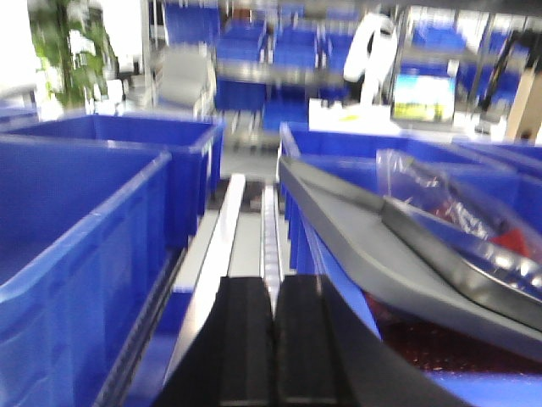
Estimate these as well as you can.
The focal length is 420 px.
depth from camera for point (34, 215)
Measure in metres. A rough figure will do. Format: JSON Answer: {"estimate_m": 0.64}
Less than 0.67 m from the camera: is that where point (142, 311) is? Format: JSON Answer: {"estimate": true}
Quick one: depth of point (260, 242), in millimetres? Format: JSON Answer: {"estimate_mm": 765}
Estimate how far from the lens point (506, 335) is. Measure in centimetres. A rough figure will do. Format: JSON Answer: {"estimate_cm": 26}
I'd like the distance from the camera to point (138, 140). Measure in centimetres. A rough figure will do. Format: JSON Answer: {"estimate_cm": 97}
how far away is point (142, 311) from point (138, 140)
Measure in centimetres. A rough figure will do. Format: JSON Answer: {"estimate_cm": 54}
